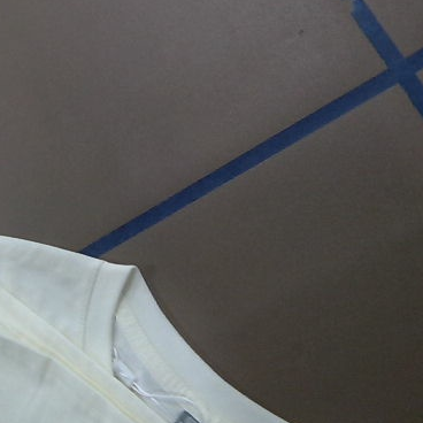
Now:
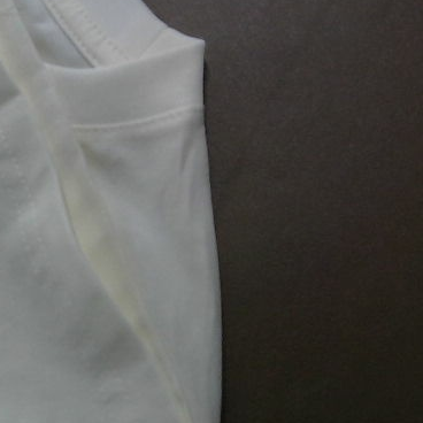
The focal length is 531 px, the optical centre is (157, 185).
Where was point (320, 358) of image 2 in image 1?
out of view
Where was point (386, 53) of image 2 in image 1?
out of view
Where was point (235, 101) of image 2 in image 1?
out of view
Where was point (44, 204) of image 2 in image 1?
out of view
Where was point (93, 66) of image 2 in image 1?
out of view
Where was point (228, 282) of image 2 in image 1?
out of view
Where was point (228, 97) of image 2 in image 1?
out of view
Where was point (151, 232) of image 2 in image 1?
out of view
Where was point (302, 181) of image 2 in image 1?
out of view
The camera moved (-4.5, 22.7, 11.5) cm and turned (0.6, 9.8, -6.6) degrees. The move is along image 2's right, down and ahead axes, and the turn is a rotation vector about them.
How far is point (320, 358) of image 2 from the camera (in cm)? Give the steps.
Match in image 1: out of view, so can't triangulate
Depth by eye ≈ 15.8 cm
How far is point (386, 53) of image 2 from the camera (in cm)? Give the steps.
Match in image 1: out of view, so can't triangulate
Depth by eye ≈ 17.2 cm
